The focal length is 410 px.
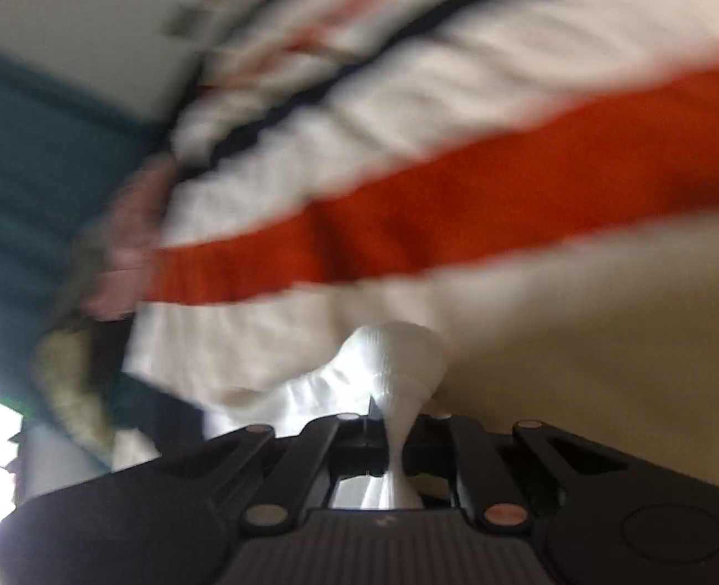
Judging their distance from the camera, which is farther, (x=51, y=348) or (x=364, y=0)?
(x=51, y=348)

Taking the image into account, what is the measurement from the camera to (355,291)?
0.258 m

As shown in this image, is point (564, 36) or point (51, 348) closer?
point (564, 36)

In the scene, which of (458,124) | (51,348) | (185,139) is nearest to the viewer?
(458,124)

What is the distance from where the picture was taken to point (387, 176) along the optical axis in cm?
26.9

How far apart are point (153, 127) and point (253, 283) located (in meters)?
1.766

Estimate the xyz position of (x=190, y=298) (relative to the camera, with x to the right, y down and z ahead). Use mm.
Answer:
(-217, 8, 494)

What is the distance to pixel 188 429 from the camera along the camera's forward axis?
410 mm

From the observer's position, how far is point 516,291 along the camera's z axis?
0.172 m

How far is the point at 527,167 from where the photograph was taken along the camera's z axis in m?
0.183

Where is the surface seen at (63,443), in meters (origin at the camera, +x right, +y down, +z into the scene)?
(-1.198, 0.593, 1.240)

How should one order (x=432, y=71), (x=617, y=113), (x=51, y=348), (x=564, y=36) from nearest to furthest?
(x=617, y=113), (x=564, y=36), (x=432, y=71), (x=51, y=348)

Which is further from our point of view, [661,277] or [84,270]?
[84,270]

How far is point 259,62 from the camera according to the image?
62.0 centimetres

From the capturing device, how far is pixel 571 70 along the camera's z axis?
171mm

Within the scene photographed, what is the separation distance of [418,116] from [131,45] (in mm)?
1609

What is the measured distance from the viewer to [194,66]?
132.1cm

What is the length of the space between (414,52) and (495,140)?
0.466 ft

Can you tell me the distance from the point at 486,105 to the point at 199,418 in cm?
39.0

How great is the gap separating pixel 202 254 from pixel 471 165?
0.392 meters

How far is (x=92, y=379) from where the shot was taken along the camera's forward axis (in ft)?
3.585

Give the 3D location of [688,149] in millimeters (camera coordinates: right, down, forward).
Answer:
(128, -57, 114)

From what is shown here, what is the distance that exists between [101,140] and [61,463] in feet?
4.606
